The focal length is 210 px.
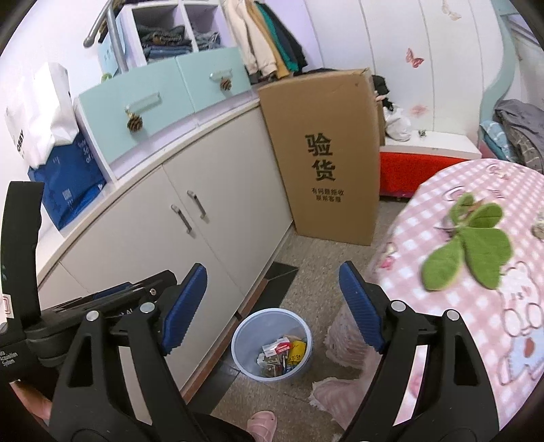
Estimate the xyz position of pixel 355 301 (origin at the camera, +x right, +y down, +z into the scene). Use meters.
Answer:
(0.039, 0.043, 0.087)

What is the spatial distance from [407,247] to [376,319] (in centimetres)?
14.0

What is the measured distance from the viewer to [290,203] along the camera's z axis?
109.8 cm

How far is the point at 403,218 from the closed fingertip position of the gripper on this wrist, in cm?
16.3

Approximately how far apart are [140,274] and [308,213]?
0.834m

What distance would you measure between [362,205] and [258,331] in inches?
27.08

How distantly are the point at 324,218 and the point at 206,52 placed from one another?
95.0 centimetres

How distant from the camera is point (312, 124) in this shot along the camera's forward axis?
0.758 meters

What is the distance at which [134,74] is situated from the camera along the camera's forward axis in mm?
434

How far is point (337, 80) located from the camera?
594 millimetres

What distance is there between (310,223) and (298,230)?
0.364 ft

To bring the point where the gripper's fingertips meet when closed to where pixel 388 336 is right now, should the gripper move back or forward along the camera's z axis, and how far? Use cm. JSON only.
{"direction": "back", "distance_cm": 7.1}

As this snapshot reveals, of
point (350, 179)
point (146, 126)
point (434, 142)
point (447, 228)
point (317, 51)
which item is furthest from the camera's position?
point (317, 51)

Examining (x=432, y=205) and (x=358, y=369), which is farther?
(x=358, y=369)

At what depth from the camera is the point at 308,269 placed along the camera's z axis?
1022 mm

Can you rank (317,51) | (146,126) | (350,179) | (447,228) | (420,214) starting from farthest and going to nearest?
(317,51)
(350,179)
(146,126)
(420,214)
(447,228)

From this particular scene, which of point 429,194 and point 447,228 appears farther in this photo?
point 429,194

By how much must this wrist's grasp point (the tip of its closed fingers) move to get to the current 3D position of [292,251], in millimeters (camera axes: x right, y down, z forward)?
(107, 194, 1014)

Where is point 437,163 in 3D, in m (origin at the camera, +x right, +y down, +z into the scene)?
(0.907, -0.254, 0.873)

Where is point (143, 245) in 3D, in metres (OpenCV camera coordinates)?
(-0.346, 0.098, 0.477)

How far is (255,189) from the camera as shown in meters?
0.881

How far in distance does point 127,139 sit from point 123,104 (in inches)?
4.35

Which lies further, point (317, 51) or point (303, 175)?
point (317, 51)

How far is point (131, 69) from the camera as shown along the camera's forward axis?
454 millimetres

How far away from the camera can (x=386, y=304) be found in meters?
0.074

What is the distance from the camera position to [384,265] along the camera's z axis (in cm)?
16.9

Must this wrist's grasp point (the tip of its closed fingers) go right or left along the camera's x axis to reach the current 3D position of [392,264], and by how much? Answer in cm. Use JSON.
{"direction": "right", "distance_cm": 10.8}
